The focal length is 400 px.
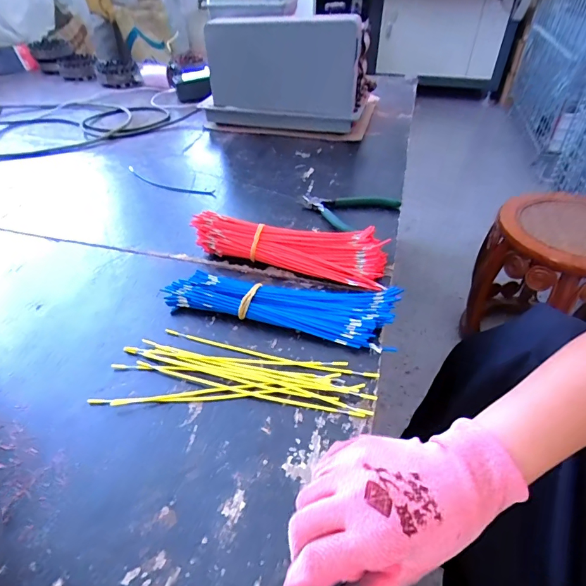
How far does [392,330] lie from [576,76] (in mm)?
1256

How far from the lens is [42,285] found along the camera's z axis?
504 mm

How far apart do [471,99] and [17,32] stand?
6.808ft

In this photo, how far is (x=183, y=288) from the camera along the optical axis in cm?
46.7

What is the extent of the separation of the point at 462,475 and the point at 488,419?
49 millimetres

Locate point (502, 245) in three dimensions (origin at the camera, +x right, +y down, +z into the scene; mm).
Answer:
(474, -108, 916)

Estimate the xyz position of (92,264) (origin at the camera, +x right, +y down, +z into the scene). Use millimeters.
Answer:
(-265, -38, 533)

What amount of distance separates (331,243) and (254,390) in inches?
8.43

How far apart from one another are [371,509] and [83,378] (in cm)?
31.5

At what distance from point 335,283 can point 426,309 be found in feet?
2.652

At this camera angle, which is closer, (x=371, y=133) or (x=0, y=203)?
(x=0, y=203)

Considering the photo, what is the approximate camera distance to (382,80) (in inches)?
41.50

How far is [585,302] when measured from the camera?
0.841 meters

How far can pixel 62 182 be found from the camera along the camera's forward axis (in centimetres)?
70.8

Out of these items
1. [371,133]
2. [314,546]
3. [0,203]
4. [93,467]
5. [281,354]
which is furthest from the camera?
[371,133]

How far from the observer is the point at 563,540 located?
384 millimetres

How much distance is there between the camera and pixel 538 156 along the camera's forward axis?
5.565 feet

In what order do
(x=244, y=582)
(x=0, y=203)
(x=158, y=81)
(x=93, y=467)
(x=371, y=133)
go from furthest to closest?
(x=158, y=81) → (x=371, y=133) → (x=0, y=203) → (x=93, y=467) → (x=244, y=582)

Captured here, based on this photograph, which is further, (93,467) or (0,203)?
(0,203)

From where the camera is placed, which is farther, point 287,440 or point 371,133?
point 371,133

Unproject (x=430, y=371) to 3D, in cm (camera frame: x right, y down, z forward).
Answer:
(35.9, 20.6, 106.0)

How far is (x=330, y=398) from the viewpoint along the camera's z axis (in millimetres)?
374

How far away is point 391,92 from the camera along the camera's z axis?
1.006 metres
